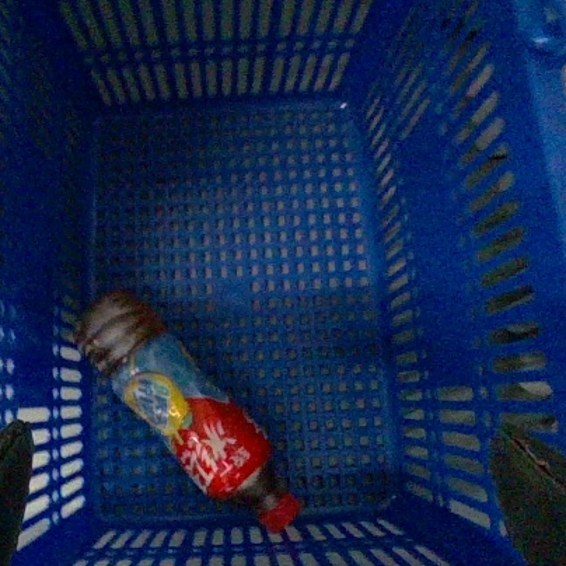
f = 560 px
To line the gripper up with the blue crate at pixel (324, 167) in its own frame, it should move 0.094 metres to the right and 0.065 metres down.
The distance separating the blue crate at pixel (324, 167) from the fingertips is 0.446 metres.
